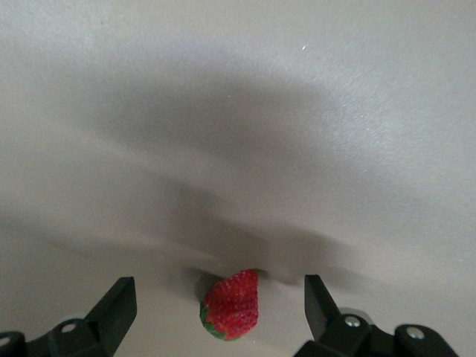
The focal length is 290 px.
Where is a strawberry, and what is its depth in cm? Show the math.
Location: (228, 306)
Edges: (201, 304), (257, 304)
Span in pixels = 257 - 201 = 56 px
Physical span ~ 3.0 cm
Distance from the camera = focal length * physical span / span in pixels = 290 * 3.0 / 56 = 15.5 cm
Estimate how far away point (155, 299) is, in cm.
17.6
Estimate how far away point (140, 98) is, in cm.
15.0
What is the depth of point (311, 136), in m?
0.14
